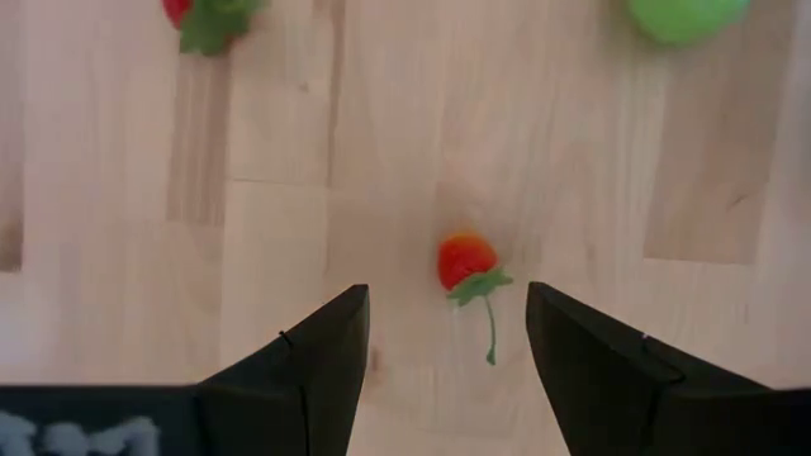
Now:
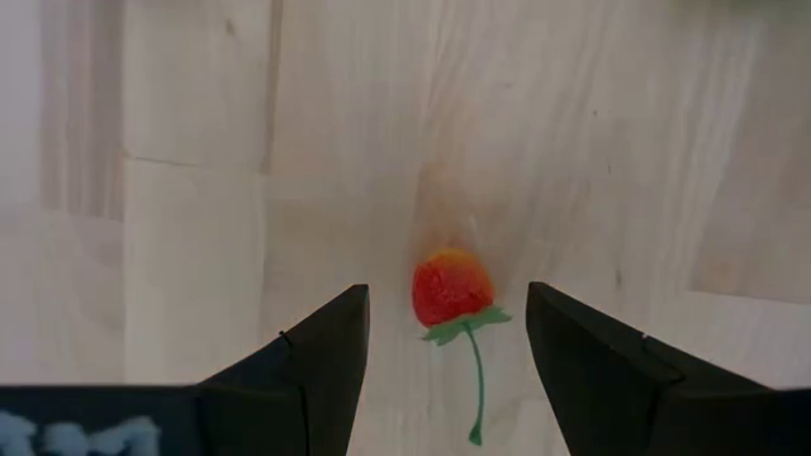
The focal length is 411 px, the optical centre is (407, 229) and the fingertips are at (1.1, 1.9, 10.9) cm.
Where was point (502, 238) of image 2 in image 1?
[501, 225]
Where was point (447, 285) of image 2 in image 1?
[462, 257]
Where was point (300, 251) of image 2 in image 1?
[351, 241]
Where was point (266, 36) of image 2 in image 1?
[329, 92]
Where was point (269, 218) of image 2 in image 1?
[329, 218]
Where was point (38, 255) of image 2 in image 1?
[160, 256]
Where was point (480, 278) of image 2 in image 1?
[486, 250]
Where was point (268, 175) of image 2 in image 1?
[330, 188]
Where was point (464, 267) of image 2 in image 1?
[474, 244]
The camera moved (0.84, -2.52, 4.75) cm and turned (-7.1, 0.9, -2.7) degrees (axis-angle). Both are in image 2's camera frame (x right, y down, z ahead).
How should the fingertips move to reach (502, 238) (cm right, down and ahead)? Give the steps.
Match in image 1: (501, 225)
Lens distortion: small
Without the rotation = (501, 225) rotated by (7.1, -0.9, 2.7) degrees = (496, 178)
Disparity in y = 178 - 238 = -60 px
Pixels from centre = 178 - 229 = -51 px
Depth = (focal length × move down - pixels from centre × move ahead) / disparity = (411 × (-2.52) - (-51) × 4.75) / (-60) = (-1035.72 - (-242.25)) / (-60) = -793.47 / (-60) = 13.2 cm
Right of the camera = (x - centre x) × depth / focal length = (502 - 407) × 13.2 / 411 = 3.1 cm
Down from the camera = (y - centre y) × depth / focal length = (238 - 229) × 13.2 / 411 = 0.3 cm
Offset = (right, down, depth) - fingertips = (3.1, 0.3, 13.2) - (1.1, 1.9, 10.9) = (2.0, -1.6, 2.3) cm
Is that point where the fingertips would close? no
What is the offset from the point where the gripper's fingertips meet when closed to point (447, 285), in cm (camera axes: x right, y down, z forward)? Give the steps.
Match in image 1: (462, 257)
Lens distortion: small
Without the rotation = (462, 257) rotated by (7.1, -0.9, 2.7) degrees = (455, 208)
Disparity in y = 208 - 285 = -77 px
Pixels from centre = 208 - 229 = -21 px
Depth = (focal length × move down - pixels from centre × move ahead) / disparity = (411 × (-2.52) - (-21) × 4.75) / (-77) = (-1035.72 - (-99.75)) / (-77) = -935.97 / (-77) = 12.2 cm
Right of the camera = (x - centre x) × depth / focal length = (447 - 407) × 12.2 / 411 = 1.2 cm
Down from the camera = (y - centre y) × depth / focal length = (285 - 229) × 12.2 / 411 = 1.7 cm
Offset = (right, down, depth) - fingertips = (1.2, 1.7, 12.2) - (1.1, 1.9, 10.9) = (0.1, -0.2, 1.3) cm
Is that point where the fingertips would close? maybe
